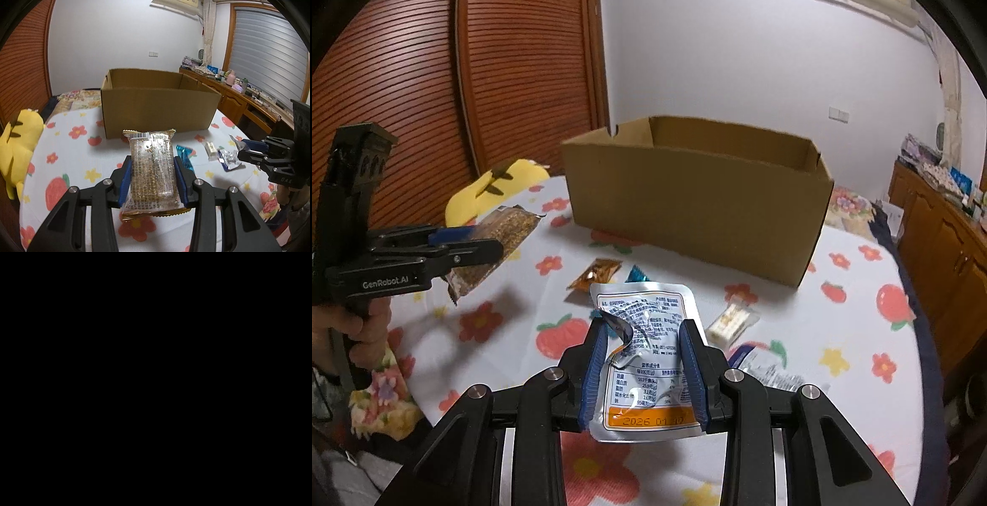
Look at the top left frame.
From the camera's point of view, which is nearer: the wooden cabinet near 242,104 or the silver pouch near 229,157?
the silver pouch
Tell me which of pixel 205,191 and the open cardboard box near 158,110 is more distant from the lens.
the open cardboard box near 158,110
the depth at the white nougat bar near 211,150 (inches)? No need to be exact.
around 10 in
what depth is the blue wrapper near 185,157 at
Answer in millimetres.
around 226 mm
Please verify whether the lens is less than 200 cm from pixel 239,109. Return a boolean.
true
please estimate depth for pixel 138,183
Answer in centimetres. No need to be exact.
around 10 cm
